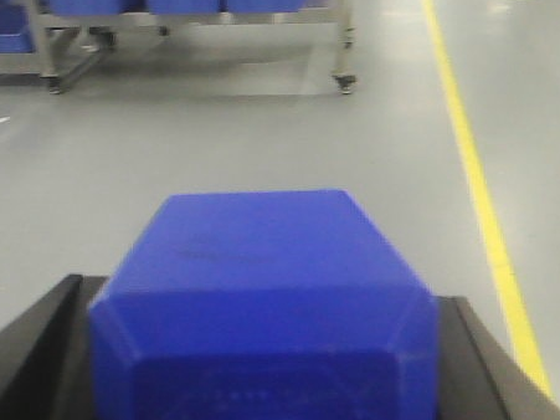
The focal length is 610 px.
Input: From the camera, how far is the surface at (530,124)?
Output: Approximately 243.2 centimeters.
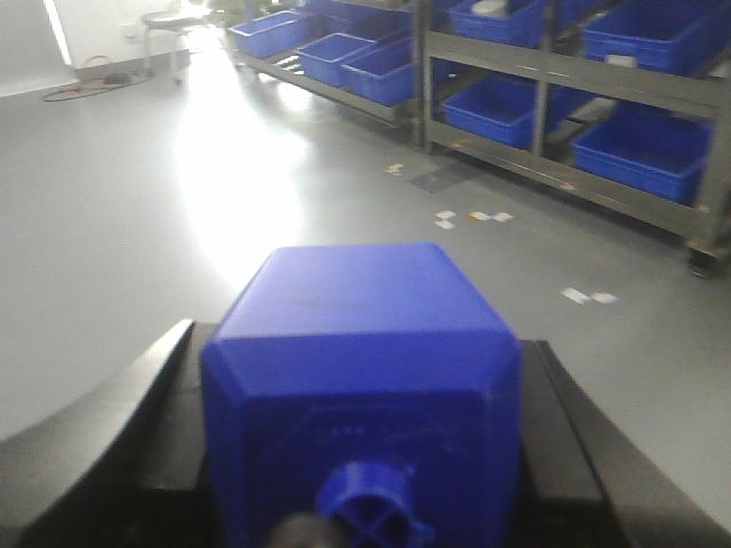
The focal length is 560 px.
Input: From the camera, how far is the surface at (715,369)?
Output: Approximately 143.1 centimeters.
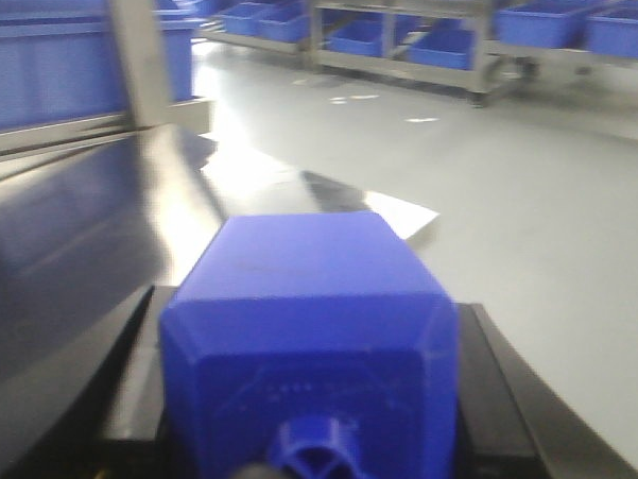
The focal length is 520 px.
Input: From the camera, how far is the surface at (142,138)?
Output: Approximately 87.2 centimeters.
